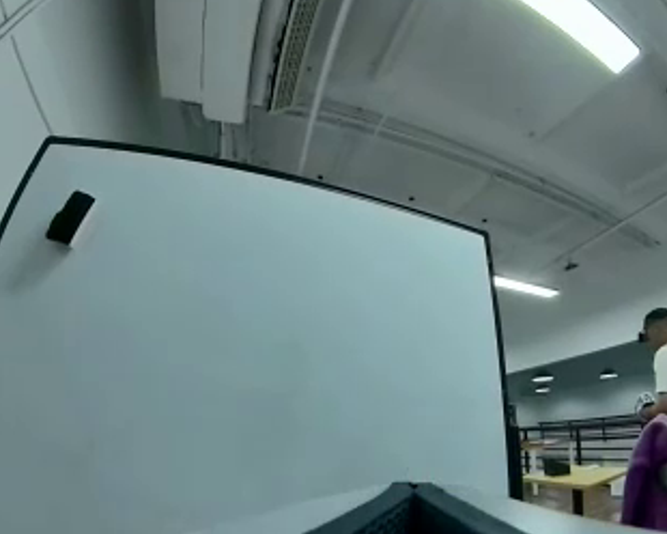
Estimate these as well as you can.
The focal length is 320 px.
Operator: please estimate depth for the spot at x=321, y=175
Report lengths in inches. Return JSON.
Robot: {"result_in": 136.0}
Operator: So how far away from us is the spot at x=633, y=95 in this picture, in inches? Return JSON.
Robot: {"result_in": 70.2}
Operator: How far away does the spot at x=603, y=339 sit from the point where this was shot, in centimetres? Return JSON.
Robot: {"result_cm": 360.8}
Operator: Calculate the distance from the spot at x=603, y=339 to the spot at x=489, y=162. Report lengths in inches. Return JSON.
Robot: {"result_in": 131.5}
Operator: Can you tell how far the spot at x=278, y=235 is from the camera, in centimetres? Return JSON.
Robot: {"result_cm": 71.9}
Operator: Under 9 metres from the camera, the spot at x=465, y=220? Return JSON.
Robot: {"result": true}
